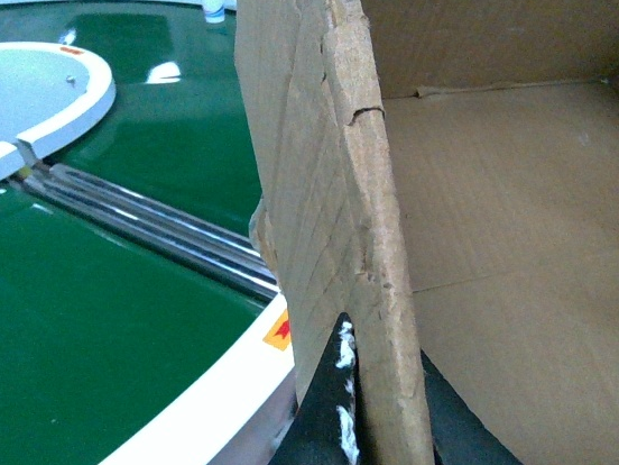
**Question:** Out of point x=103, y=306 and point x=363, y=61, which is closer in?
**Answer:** point x=363, y=61

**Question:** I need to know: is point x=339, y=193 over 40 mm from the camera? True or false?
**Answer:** true

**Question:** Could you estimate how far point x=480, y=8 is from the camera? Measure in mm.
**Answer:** about 280 mm

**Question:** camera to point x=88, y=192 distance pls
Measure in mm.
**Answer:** about 618 mm

